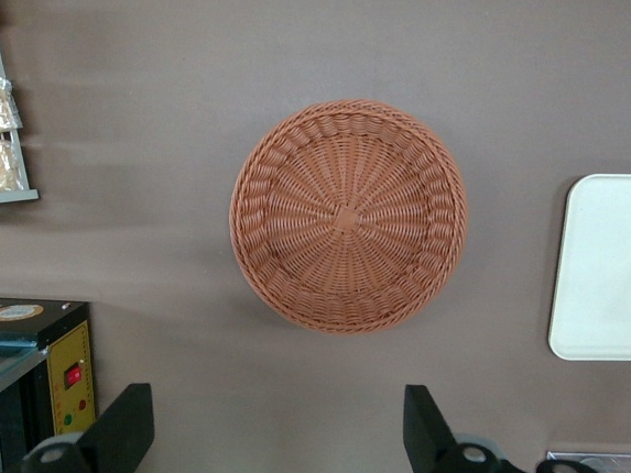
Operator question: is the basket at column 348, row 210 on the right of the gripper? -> Yep
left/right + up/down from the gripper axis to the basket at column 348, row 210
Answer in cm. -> 6.1cm to the right; 4.2cm up
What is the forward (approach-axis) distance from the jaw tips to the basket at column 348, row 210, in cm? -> 41.8cm
